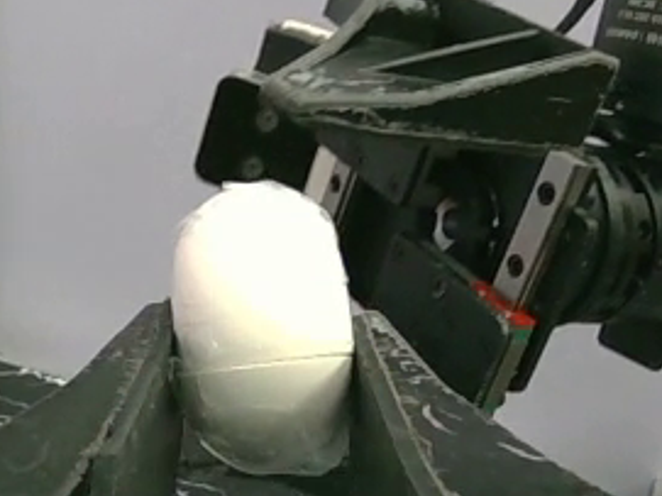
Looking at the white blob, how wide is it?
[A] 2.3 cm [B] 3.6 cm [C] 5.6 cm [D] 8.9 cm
[A]
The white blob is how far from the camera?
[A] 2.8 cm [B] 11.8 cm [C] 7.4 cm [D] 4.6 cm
[B]
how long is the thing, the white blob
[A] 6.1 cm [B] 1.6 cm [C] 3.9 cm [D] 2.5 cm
[C]
